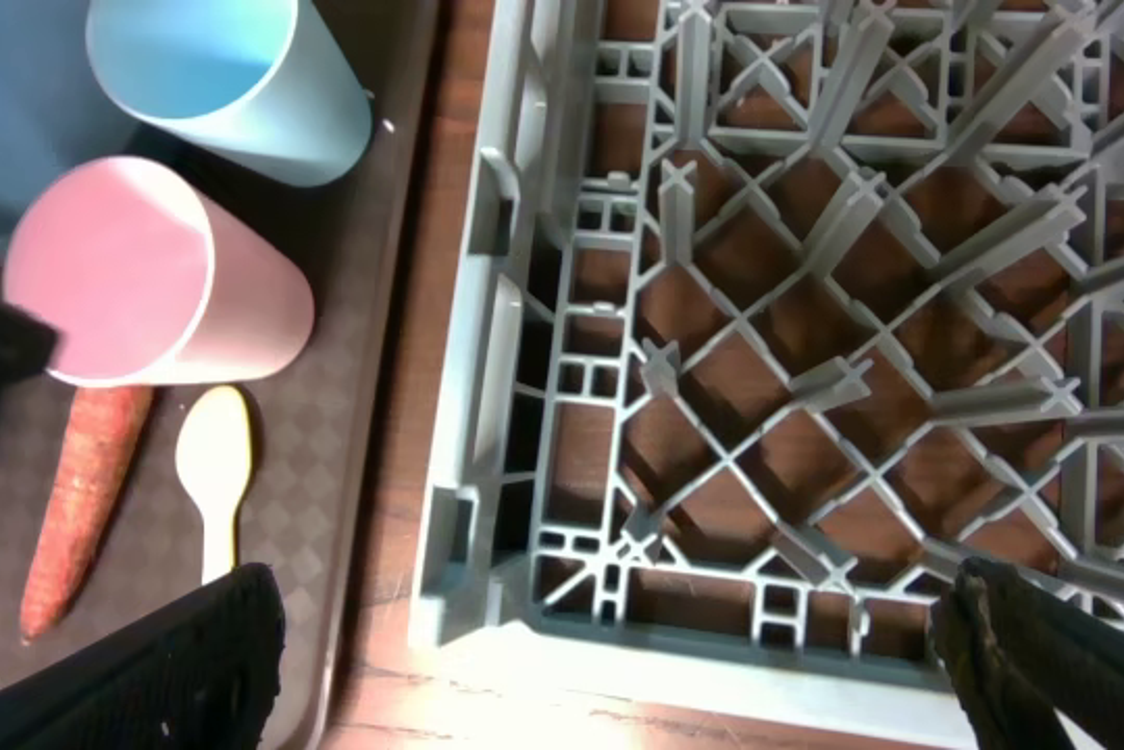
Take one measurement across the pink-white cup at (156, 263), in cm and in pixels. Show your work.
Physical size ≈ 7.3 cm
Edge pixels: (152, 163), (162, 384)
Size in pixels = √((162 - 152)² + (384 - 163)²) = 221 px
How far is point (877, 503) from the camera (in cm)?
26.6
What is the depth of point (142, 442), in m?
0.300
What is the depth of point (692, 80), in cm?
27.5
